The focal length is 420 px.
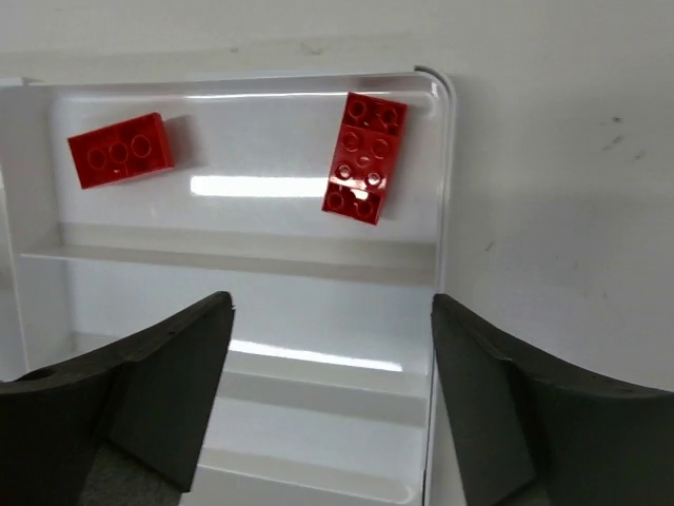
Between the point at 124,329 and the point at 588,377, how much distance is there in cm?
29.4

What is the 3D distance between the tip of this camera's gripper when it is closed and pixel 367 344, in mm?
112

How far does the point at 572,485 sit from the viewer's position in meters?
0.061

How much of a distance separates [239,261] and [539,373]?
210 mm

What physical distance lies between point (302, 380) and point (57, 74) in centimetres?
25.5

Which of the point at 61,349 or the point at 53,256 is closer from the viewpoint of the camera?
the point at 53,256

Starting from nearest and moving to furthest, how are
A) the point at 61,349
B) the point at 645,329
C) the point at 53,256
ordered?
1. the point at 645,329
2. the point at 53,256
3. the point at 61,349

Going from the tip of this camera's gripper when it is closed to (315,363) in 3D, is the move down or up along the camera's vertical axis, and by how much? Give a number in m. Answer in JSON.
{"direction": "down", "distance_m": 0.053}

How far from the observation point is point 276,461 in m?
0.283

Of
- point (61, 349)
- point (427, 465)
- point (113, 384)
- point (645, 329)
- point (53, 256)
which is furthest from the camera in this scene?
point (61, 349)

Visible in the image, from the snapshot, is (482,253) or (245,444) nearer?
(482,253)

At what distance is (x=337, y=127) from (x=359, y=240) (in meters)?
0.066

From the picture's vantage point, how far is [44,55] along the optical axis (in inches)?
10.46

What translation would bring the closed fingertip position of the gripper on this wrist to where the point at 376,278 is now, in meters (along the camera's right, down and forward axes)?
(0.024, -0.002, 0.094)

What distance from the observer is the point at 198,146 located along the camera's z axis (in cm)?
25.1

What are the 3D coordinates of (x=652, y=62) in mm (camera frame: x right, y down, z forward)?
(150, -91, 200)

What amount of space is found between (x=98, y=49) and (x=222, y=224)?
0.136 metres

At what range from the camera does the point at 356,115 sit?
212mm

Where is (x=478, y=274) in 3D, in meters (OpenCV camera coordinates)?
(0.075, 0.014, 0.235)

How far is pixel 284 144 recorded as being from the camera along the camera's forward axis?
0.789 feet

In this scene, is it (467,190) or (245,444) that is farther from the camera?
(245,444)

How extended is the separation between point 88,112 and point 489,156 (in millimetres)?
248

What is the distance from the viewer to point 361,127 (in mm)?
212

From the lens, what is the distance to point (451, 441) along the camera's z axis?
0.843ft

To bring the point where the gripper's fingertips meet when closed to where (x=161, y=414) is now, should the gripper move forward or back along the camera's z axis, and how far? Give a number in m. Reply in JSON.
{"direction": "back", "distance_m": 0.054}

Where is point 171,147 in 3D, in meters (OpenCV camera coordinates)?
(-0.109, -0.064, 0.255)

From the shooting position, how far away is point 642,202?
0.693 feet
